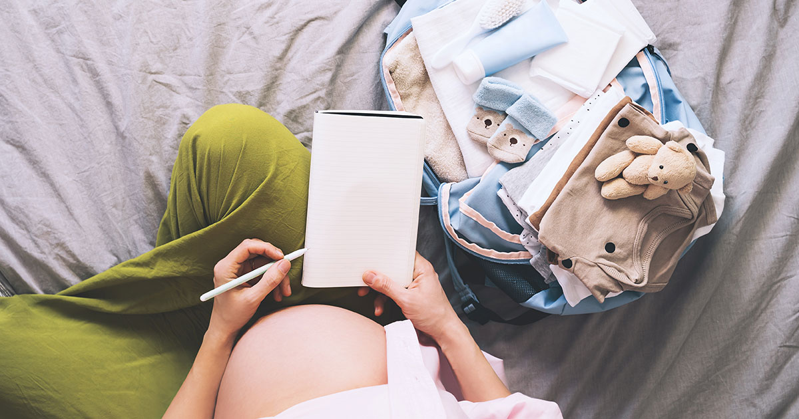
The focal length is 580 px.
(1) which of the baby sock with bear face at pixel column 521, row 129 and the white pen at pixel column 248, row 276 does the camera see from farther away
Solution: the baby sock with bear face
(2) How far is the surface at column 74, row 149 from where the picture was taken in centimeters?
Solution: 78.0 cm
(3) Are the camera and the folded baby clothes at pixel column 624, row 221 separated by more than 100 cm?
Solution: nope
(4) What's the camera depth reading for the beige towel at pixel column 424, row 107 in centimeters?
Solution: 80.6 cm
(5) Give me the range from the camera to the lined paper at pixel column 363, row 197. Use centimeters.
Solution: 71.8 cm
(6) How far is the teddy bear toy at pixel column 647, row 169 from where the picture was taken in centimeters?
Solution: 66.1 cm
